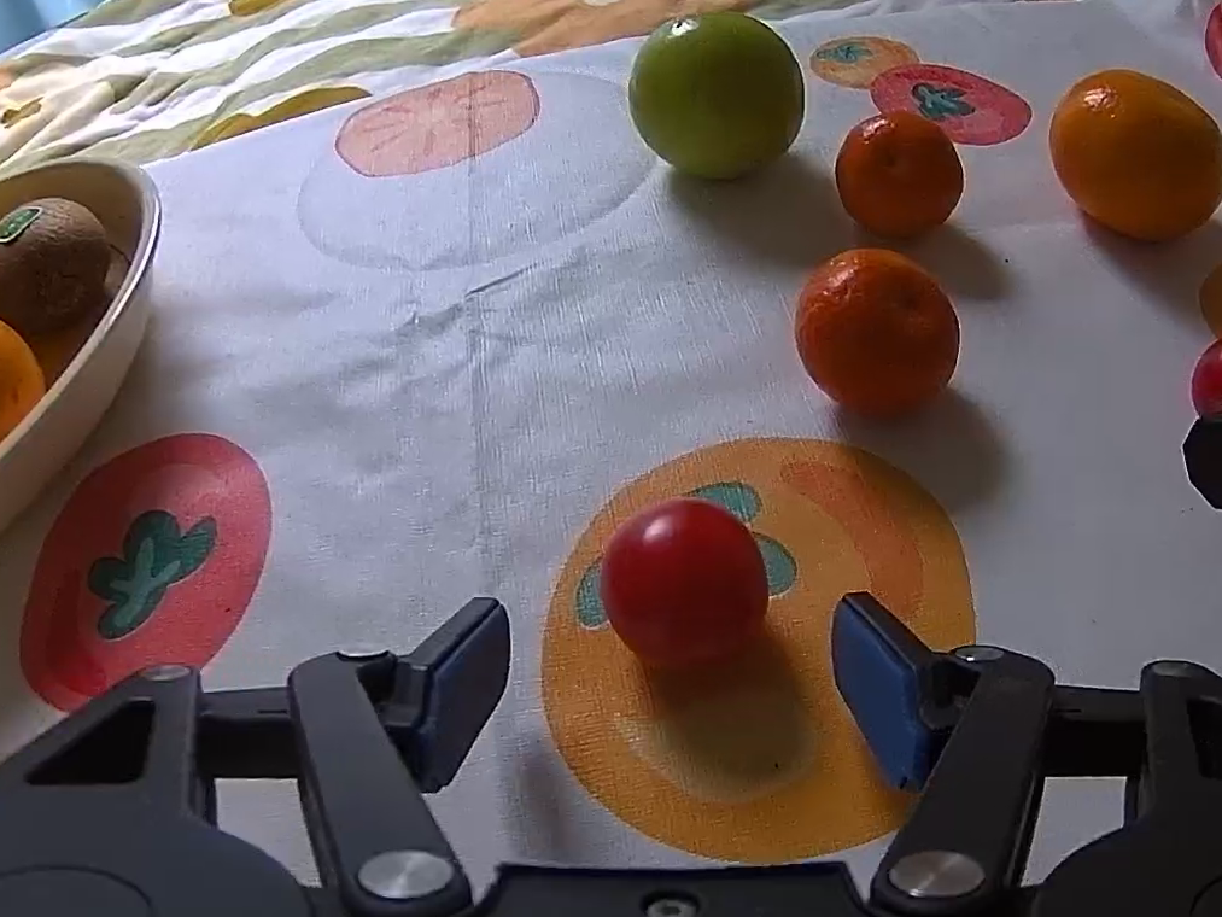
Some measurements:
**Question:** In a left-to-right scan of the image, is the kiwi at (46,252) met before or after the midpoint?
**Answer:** Before.

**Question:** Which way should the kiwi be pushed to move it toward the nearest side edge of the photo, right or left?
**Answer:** Left.

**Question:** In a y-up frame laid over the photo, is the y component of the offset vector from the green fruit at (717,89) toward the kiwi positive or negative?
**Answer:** Negative.

